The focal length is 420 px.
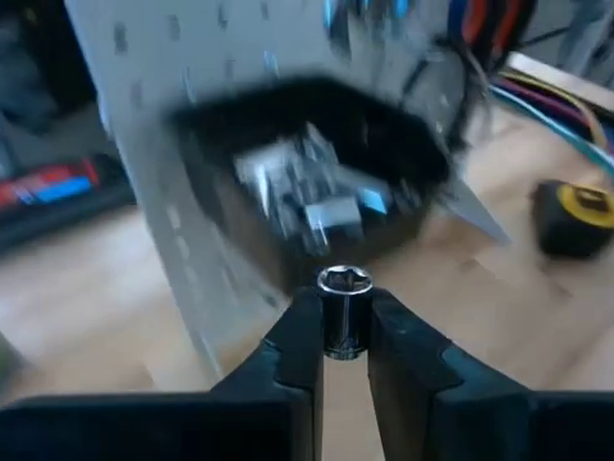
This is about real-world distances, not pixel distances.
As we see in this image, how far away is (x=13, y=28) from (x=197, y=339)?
2.188 m

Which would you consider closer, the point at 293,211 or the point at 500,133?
the point at 293,211

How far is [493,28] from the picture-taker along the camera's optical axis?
0.302m

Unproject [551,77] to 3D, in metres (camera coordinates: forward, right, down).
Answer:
(0.713, 0.424, -0.265)

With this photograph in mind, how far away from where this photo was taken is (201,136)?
0.686 feet

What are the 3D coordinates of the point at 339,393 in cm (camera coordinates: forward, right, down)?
(32.7, 2.6, 12.9)

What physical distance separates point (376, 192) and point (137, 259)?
0.989 ft

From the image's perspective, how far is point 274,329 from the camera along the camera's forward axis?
0.266 ft

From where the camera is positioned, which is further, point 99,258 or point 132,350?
point 99,258

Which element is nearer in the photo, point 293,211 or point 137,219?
point 293,211

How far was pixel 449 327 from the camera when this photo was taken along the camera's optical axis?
0.373 meters

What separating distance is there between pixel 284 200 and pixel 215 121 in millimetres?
60

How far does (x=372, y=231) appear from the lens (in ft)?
0.599

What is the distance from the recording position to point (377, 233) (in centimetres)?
18.4

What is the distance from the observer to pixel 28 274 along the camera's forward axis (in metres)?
0.396

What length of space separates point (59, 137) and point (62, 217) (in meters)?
2.038

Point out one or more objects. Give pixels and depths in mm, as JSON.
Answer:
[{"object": "small silver socket", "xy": [344, 314], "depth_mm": 98}]

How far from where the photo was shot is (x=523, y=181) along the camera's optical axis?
0.524 meters
